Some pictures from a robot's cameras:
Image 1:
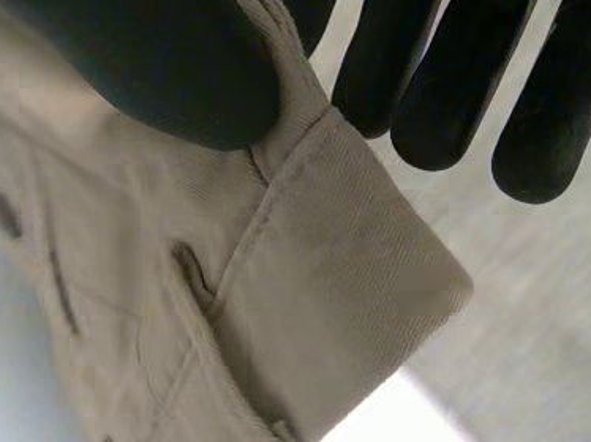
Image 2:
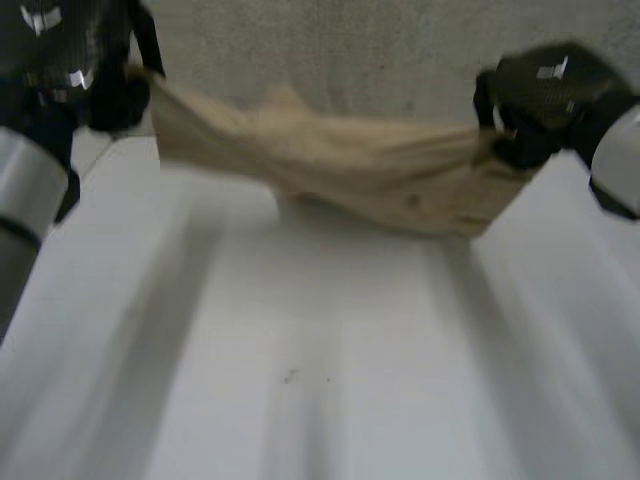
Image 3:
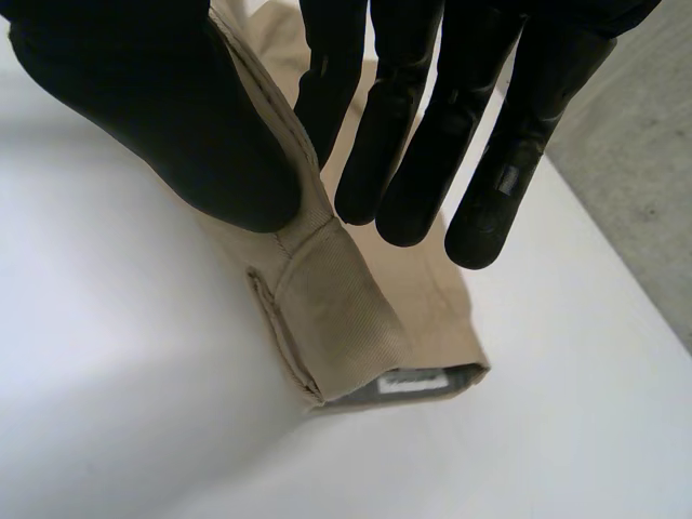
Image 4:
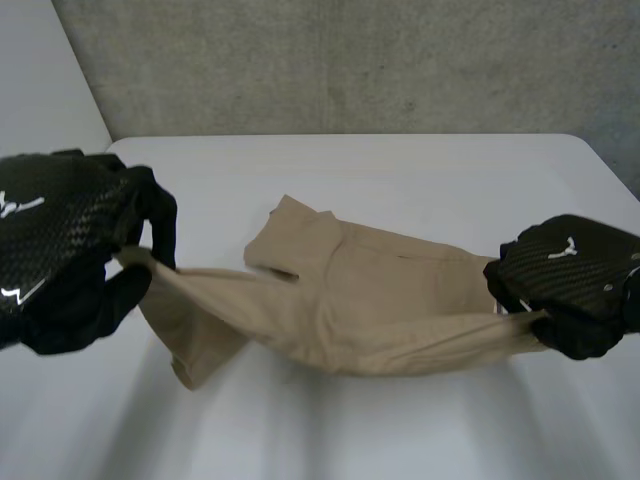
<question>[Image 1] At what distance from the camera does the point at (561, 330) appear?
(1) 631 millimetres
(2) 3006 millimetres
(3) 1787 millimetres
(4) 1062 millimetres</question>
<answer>1</answer>
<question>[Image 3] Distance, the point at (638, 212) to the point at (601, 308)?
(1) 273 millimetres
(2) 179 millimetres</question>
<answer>2</answer>
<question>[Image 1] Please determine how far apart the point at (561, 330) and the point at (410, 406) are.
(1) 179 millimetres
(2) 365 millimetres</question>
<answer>1</answer>
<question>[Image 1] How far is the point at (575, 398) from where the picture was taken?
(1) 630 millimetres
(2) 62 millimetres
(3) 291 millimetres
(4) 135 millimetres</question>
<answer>1</answer>
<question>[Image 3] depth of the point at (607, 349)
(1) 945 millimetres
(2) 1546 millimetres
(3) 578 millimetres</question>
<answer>3</answer>
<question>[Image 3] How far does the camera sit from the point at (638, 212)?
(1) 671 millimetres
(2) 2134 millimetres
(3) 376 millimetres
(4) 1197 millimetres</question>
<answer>1</answer>
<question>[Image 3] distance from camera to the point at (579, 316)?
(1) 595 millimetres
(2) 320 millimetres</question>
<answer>1</answer>
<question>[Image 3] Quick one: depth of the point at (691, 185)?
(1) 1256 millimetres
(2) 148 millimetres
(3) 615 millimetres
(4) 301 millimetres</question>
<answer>3</answer>
